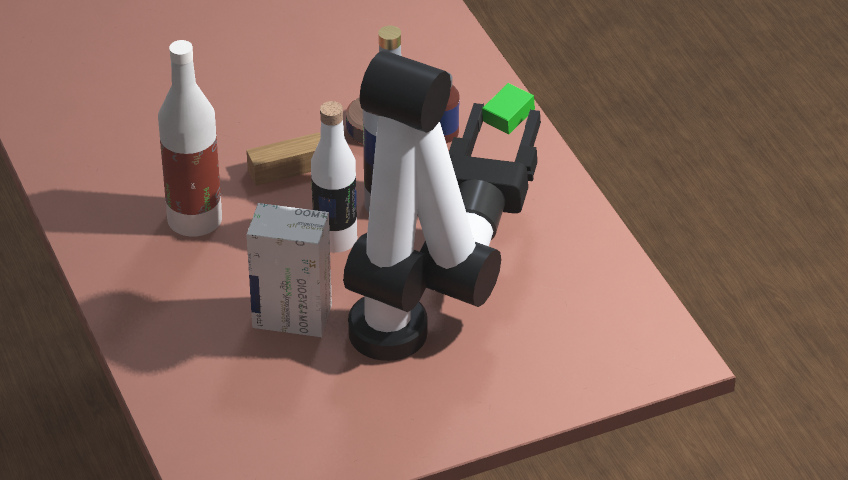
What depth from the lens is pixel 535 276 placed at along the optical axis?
345.0 centimetres

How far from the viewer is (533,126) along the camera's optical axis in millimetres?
3460

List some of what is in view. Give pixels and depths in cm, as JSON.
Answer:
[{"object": "block", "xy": [282, 159], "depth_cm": 357.2}]

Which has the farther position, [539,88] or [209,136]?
[539,88]

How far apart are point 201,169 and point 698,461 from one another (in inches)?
45.13

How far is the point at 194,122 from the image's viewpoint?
11.089 feet

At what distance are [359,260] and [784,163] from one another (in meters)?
1.644

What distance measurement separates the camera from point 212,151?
343.0 cm

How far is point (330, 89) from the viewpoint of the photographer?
374.3 cm

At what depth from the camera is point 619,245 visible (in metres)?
3.495

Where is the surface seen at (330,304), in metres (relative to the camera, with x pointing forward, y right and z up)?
(3.396, -0.124, -0.086)

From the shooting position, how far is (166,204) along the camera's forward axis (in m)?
3.502

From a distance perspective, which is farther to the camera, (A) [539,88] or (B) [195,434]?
(A) [539,88]

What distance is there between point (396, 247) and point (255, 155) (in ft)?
1.366

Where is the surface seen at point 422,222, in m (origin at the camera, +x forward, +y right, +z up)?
(3.250, -0.002, 0.022)

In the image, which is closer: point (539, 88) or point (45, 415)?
point (45, 415)

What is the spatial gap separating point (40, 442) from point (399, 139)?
129.6 cm

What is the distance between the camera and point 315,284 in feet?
10.824
